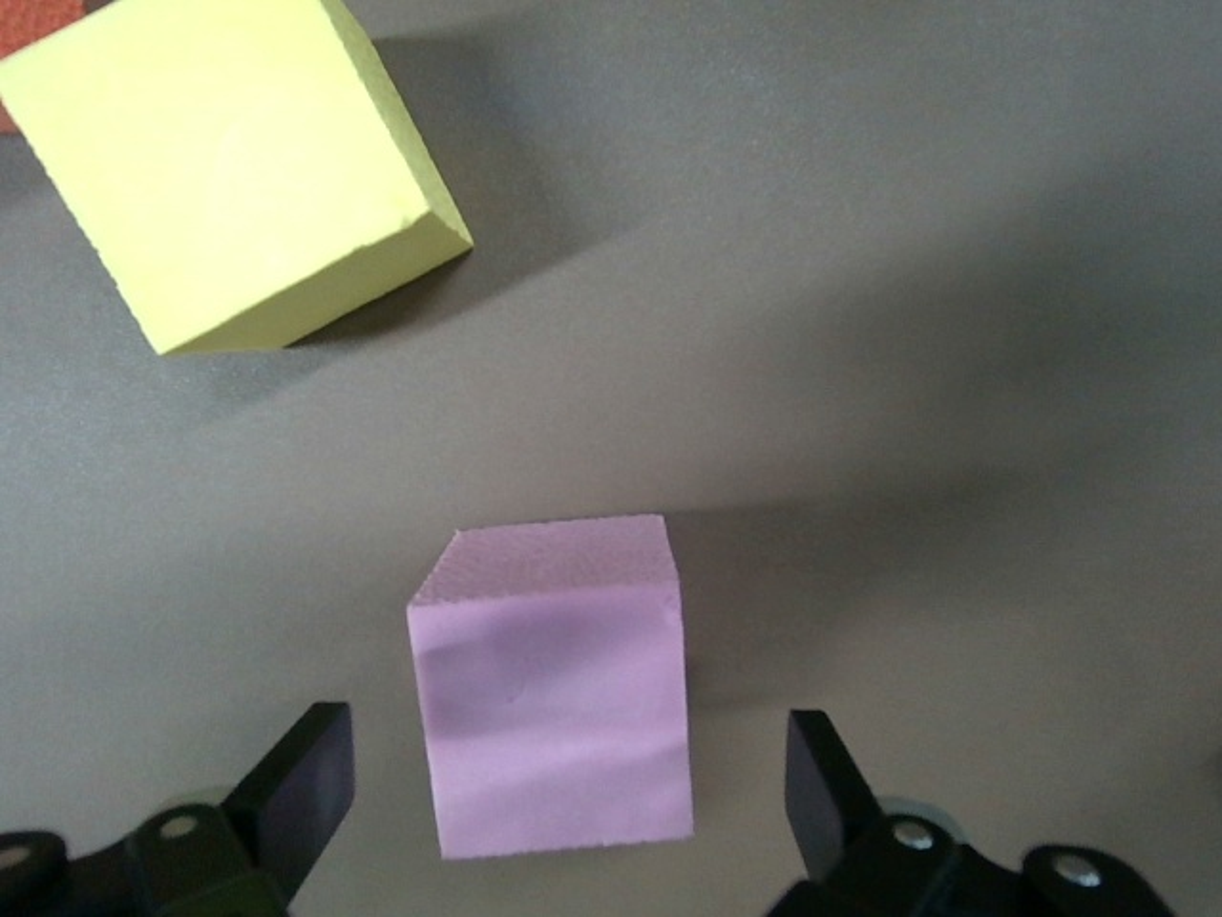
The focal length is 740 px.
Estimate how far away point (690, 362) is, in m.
0.207
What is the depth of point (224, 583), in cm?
21.9
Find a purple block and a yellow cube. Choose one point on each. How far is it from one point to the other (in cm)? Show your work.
Purple block: pixel (545, 625), depth ~ 16.1 cm
Yellow cube: pixel (231, 148), depth ~ 14.1 cm
Gap in the image plane ~ 11.2 cm
Depth gap = 16.1 - 14.1 = 2.0 cm
Straight-line distance = sqrt(gap in the image plane**2 + depth gap**2) = sqrt(11.2**2 + 2.0**2) = 11.4 cm
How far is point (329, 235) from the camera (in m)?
0.145
